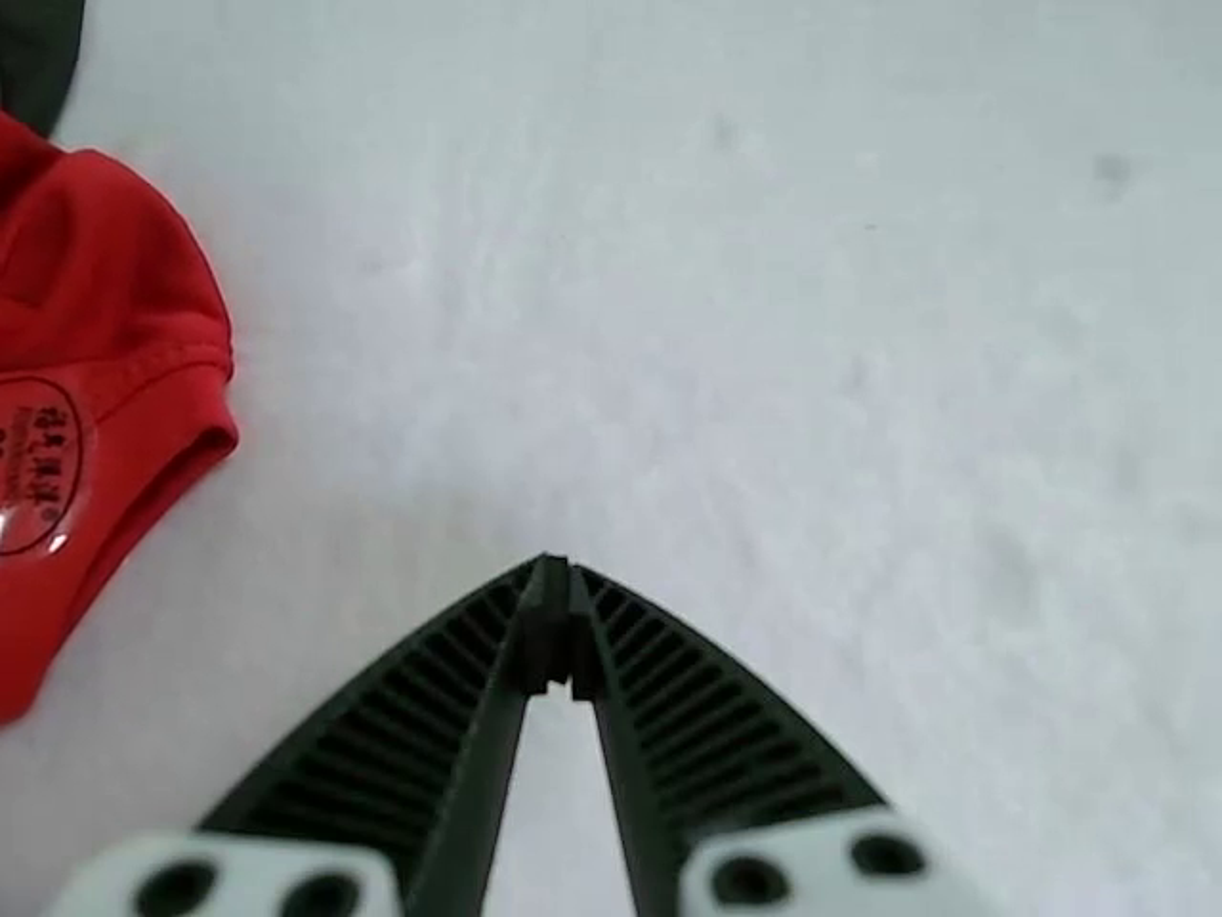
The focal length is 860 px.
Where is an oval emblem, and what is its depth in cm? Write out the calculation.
Location: (41, 421)
Endpoints: (42, 379), (42, 543)
Apparent span = 543 - 379 = 164 px
Physical span ~ 3.0 cm
Depth = focal length * physical span / apparent span = 860 * 3.0 / 164 = 15.7 cm
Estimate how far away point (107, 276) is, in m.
0.17
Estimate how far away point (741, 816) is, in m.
0.08
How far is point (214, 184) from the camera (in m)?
0.19
